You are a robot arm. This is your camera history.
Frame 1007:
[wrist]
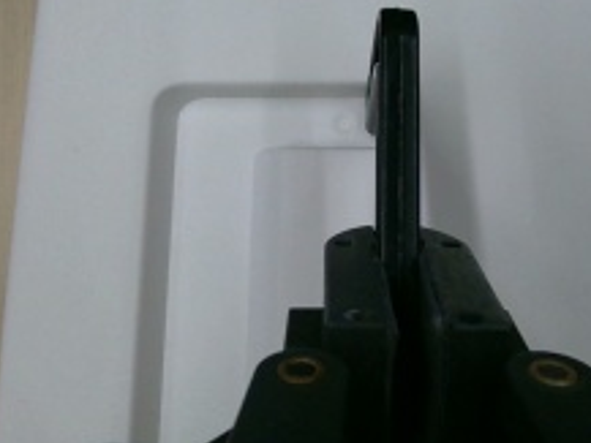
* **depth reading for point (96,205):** 129 mm
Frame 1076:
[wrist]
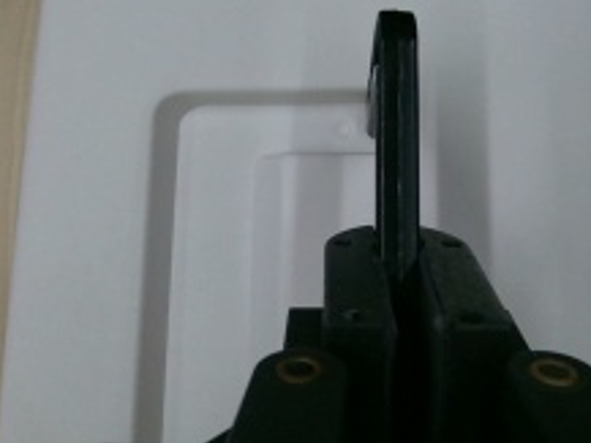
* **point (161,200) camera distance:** 134 mm
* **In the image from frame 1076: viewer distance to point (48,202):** 132 mm
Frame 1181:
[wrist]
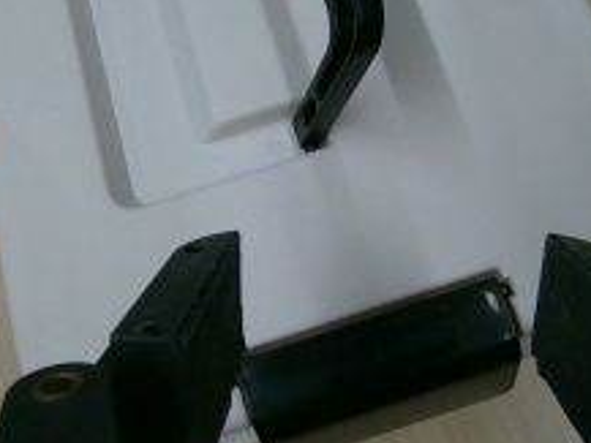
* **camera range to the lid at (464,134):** 154 mm
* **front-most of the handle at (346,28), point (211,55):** the handle at (346,28)
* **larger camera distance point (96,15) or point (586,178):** point (96,15)
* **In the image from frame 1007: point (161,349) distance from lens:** 124 mm
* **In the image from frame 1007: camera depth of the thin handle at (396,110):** 92 mm
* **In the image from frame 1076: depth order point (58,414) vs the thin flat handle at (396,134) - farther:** point (58,414)
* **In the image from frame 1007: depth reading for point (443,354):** 71 mm
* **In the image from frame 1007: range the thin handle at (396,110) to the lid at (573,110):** 53 mm
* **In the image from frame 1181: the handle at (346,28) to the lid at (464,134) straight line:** 47 mm
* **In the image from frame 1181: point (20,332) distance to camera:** 151 mm
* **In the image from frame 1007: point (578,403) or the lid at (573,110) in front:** point (578,403)
